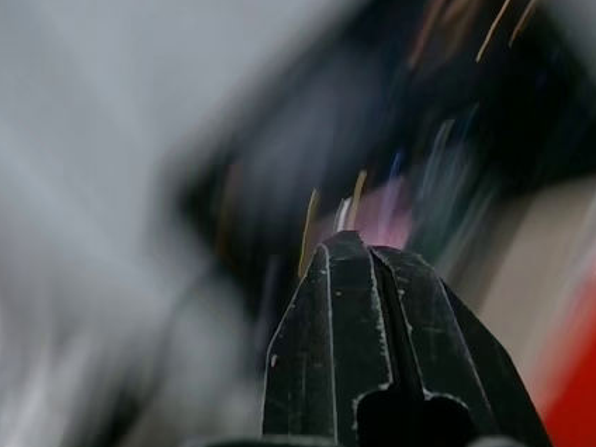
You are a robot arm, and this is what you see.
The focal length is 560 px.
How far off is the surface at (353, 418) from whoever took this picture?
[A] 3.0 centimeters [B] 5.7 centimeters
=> B
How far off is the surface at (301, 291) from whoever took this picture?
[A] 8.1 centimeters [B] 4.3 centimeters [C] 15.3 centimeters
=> A
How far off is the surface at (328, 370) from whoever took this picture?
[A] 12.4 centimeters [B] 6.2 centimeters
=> B
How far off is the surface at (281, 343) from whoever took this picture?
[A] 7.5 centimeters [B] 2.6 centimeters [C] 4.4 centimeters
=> A
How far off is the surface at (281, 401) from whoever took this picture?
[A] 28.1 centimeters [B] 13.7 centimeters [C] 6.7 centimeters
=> C
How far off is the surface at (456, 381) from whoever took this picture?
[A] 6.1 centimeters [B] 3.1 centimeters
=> A
